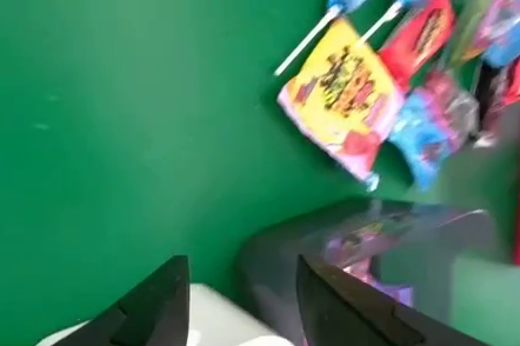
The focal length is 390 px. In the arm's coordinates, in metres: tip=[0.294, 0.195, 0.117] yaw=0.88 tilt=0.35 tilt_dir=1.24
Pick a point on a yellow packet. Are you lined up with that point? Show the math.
Yellow packet: pixel (341, 99)
Where the gripper would land: (160, 196)
Gap right in the picture ≈ 0.115 m
Gap up in the picture ≈ 0.056 m
Picture right, in the arm's axes = (cos(yaw), sin(yaw)) = (cos(0.88), sin(0.88)) = (0.637, 0.771)
Picture up, in the arm's axes = (-sin(yaw), cos(yaw)) = (-0.771, 0.637)
Move = gap right × picture right + gap up × picture up = 0.115 × (0.637, 0.771) + 0.056 × (-0.771, 0.637) = (0.030, 0.124) m
Target = tip + move = (0.294, 0.195) + (0.030, 0.124) = (0.324, 0.319) m
Distance to move = √(0.030² + 0.124²) = 0.128 m
Lined up (within 0.02 m)? 0.128 ≥ 0.02, so no
